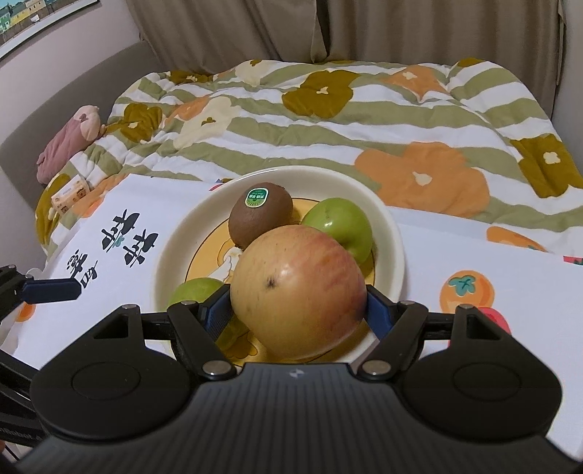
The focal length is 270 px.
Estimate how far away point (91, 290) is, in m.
0.25
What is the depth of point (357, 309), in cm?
10.9
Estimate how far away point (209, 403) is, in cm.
4.5
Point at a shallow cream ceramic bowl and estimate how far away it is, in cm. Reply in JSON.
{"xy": [314, 183], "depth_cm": 24.8}
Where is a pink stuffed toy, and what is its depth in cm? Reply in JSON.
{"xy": [83, 129], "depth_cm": 79.8}
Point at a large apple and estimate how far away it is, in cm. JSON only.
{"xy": [298, 290], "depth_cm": 9.9}
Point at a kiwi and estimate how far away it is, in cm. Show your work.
Position in the image: (264, 208)
Edges: (228, 229), (289, 194)
Apparent span = sqrt((289 - 228)^2 + (229 - 194)^2) = 70 px
Real span: about 5.9 cm
Distance from the camera = focal length * real span / apparent span = 270 * 5.9 / 70 = 22.8 cm
